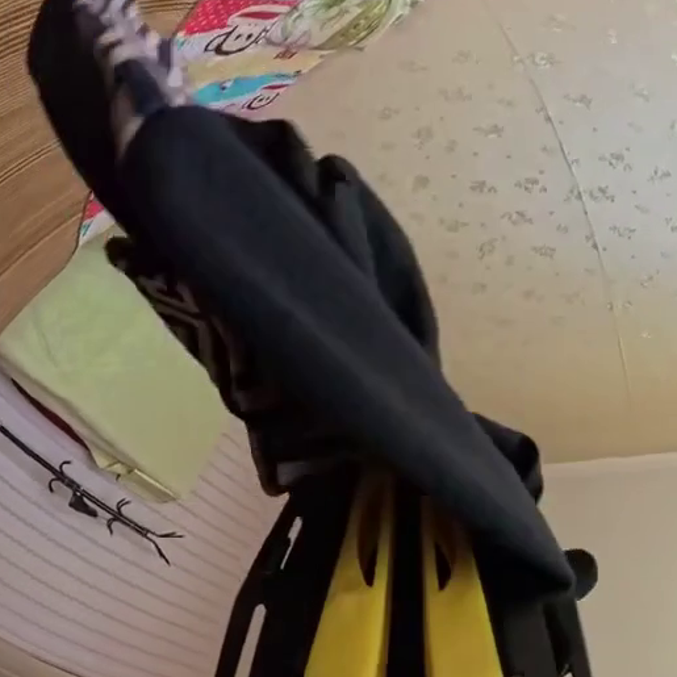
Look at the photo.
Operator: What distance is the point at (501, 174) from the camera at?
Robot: 1.27 metres
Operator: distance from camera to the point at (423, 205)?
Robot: 1.48 metres
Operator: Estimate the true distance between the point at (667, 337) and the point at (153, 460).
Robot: 2.82 metres
